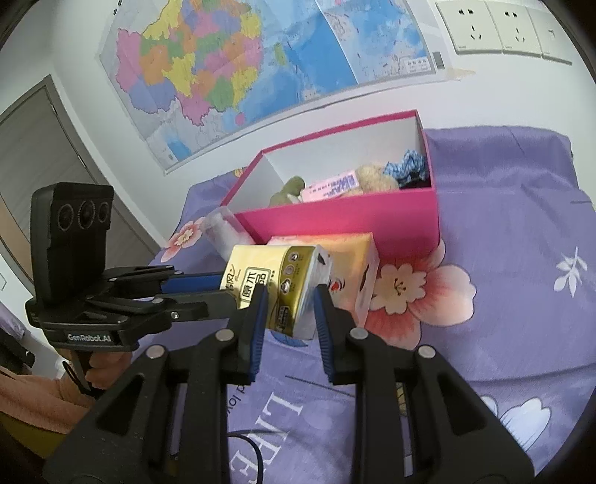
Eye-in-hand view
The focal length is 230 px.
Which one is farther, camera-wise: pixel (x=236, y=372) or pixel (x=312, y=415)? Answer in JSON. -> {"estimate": "pixel (x=312, y=415)"}
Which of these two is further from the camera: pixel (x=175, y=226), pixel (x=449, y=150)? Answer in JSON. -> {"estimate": "pixel (x=175, y=226)"}
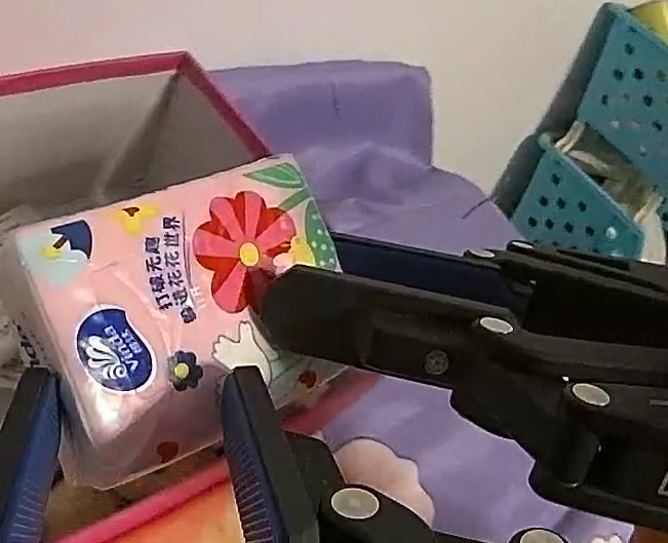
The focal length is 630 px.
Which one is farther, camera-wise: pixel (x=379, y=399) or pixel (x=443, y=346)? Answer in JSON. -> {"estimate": "pixel (x=379, y=399)"}
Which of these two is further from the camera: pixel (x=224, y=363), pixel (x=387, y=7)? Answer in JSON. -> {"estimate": "pixel (x=387, y=7)"}
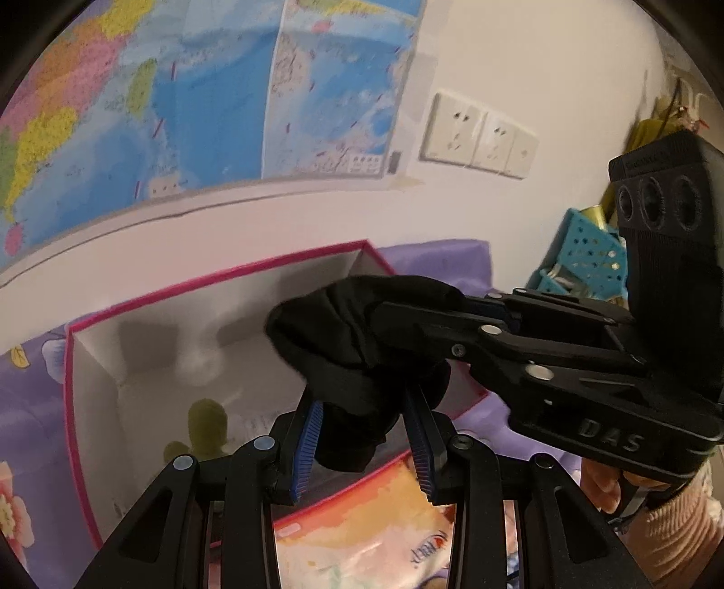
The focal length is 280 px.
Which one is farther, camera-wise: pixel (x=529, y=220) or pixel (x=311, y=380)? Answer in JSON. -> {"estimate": "pixel (x=529, y=220)"}
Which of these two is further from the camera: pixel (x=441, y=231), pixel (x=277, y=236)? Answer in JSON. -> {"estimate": "pixel (x=441, y=231)"}
